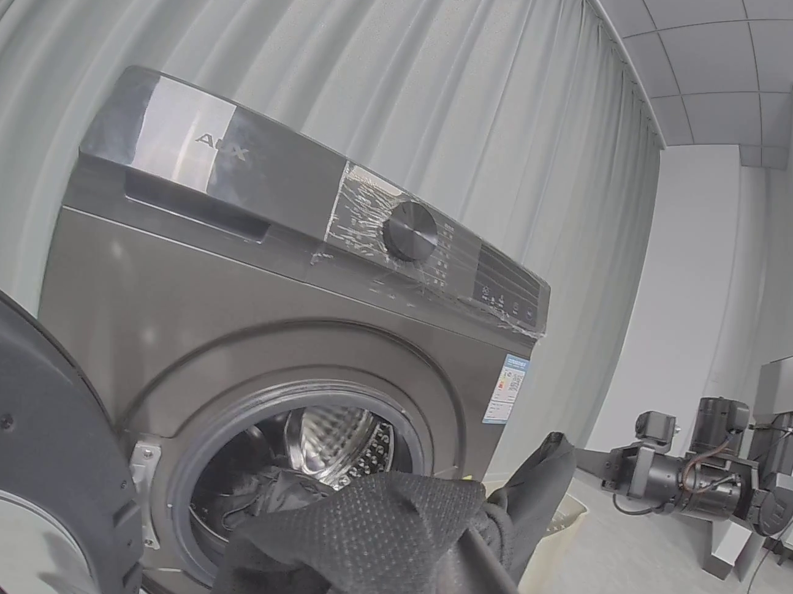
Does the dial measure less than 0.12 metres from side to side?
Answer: Yep
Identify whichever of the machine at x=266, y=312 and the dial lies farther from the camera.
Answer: The dial
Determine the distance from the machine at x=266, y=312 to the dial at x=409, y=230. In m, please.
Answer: 0.156 metres
